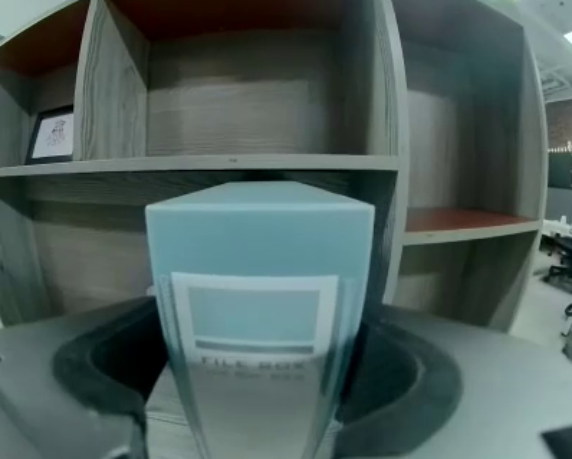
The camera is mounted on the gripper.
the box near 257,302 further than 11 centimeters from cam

No

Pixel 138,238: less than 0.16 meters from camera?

No

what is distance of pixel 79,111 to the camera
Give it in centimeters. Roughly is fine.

Approx. 13 centimeters

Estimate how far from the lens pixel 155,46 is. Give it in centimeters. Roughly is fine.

Approx. 22 centimeters

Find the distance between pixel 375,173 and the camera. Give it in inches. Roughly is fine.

Approx. 8 inches

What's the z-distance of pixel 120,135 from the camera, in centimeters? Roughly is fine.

Approx. 20 centimeters

